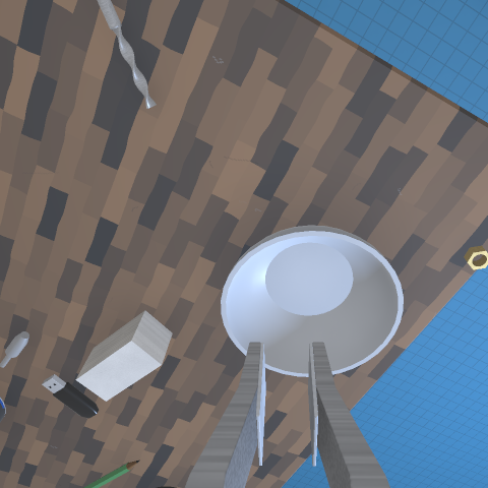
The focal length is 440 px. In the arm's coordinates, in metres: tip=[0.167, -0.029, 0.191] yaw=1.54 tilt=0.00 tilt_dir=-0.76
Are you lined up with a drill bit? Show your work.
Drill bit: pixel (125, 49)
Where the gripper would land: (286, 234)
Offset right in the image ≈ -0.081 m
Offset up in the image ≈ 0.096 m
Image right, in the arm's axes = (cos(yaw), sin(yaw)) = (cos(1.54), sin(1.54)) = (0.031, 1.000)
Image up, in the arm's axes = (-sin(yaw), cos(yaw)) = (-1.000, 0.031)
Move = offset right × image right + offset up × image up = -0.081 × (0.031, 1.000) + 0.096 × (-1.000, 0.031) = (-0.099, -0.078) m
Goal = tip + move = (0.167, -0.029) + (-0.099, -0.078) = (0.068, -0.107) m
Distance to move = √((-0.099)² + (-0.078)²) = 0.126 m
Lined up (within 0.02 m)? 0.126 ≥ 0.02, so no
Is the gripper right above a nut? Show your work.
Nut: pixel (479, 262)
Where the gripper would land: (286, 234)
Offset right in the image ≈ 0.122 m
Offset up in the image ≈ -0.031 m
Image right, in the arm's axes = (cos(yaw), sin(yaw)) = (cos(1.54), sin(1.54)) = (0.031, 1.000)
Image up, in the arm's axes = (-sin(yaw), cos(yaw)) = (-1.000, 0.031)
Move = offset right × image right + offset up × image up = 0.122 × (0.031, 1.000) + (-0.031) × (-1.000, 0.031) = (0.035, 0.121) m
Goal = tip + move = (0.167, -0.029) + (0.035, 0.121) = (0.202, 0.092) m
Distance to move = √(0.035² + 0.121²) = 0.126 m
Lined up (within 0.02 m)? 0.126 ≥ 0.02, so no
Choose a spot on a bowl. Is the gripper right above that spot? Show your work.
Bowl: pixel (312, 299)
Where the gripper would land: (286, 234)
Offset right in the image ≈ 0.017 m
Offset up in the image ≈ -0.060 m
Image right, in the arm's axes = (cos(yaw), sin(yaw)) = (cos(1.54), sin(1.54)) = (0.031, 1.000)
Image up, in the arm's axes = (-sin(yaw), cos(yaw)) = (-1.000, 0.031)
Move = offset right × image right + offset up × image up = 0.017 × (0.031, 1.000) + (-0.060) × (-1.000, 0.031) = (0.061, 0.015) m
Goal = tip + move = (0.167, -0.029) + (0.061, 0.015) = (0.228, -0.014) m
Distance to move = √(0.061² + 0.015²) = 0.063 m
Lined up (within 0.02 m)? 0.063 ≥ 0.02, so no
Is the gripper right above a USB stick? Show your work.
USB stick: pixel (71, 397)
Where the gripper would land: (286, 234)
Offset right in the image ≈ -0.167 m
Offset up in the image ≈ -0.150 m
Image right, in the arm's axes = (cos(yaw), sin(yaw)) = (cos(1.54), sin(1.54)) = (0.031, 1.000)
Image up, in the arm's axes = (-sin(yaw), cos(yaw)) = (-1.000, 0.031)
Move = offset right × image right + offset up × image up = -0.167 × (0.031, 1.000) + (-0.150) × (-1.000, 0.031) = (0.145, -0.172) m
Goal = tip + move = (0.167, -0.029) + (0.145, -0.172) = (0.312, -0.201) m
Distance to move = √(0.145² + (-0.172)²) = 0.225 m
Lined up (within 0.02 m)? 0.225 ≥ 0.02, so no
